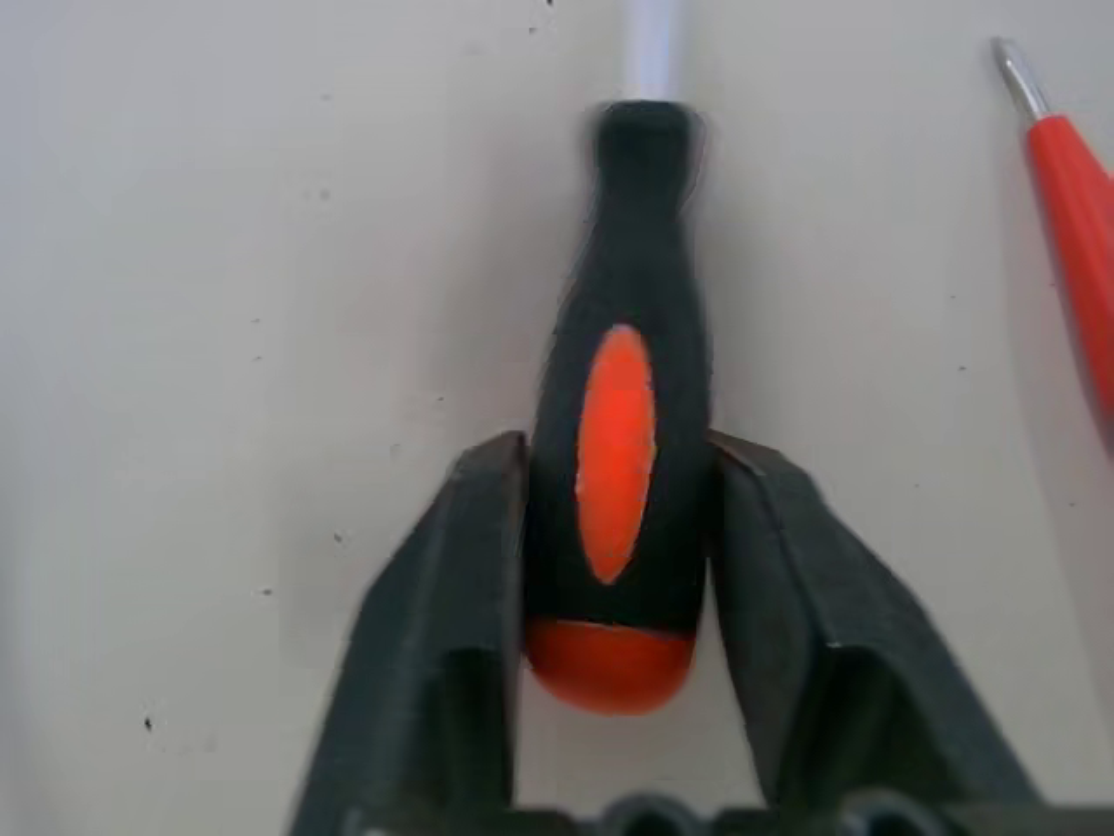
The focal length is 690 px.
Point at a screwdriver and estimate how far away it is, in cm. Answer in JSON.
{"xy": [620, 457], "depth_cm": 8.2}
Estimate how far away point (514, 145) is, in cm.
12.1
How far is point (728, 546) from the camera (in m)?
0.080
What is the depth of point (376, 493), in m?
0.109
